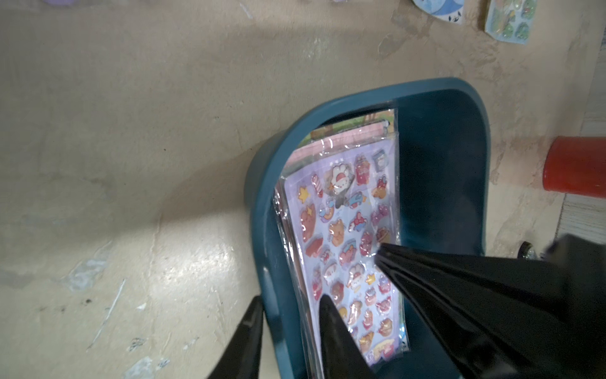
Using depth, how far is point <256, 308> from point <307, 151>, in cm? 7.8
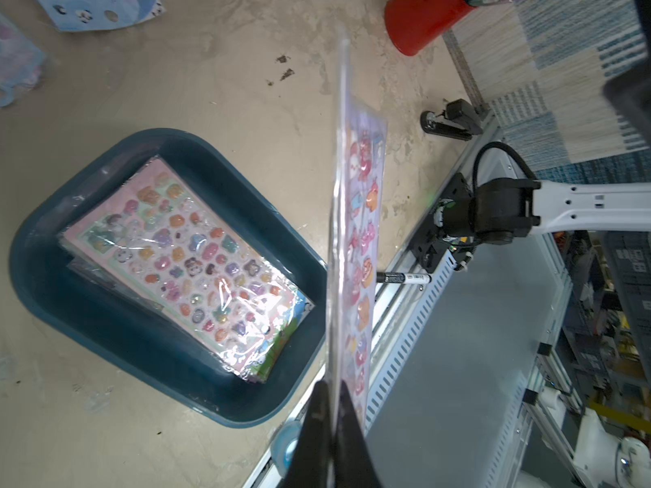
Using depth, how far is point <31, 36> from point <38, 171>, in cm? 10.4
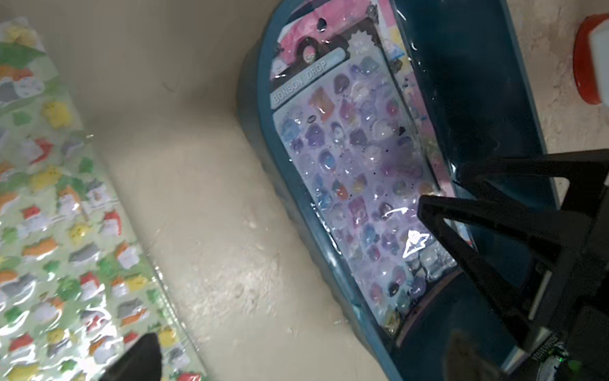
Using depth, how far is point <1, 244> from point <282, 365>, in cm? 16.1
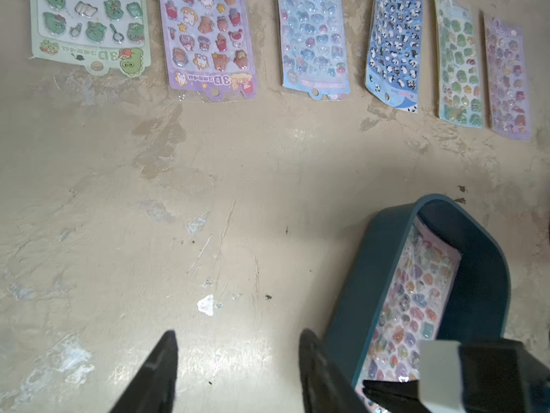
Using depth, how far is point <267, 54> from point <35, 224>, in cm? 27.0
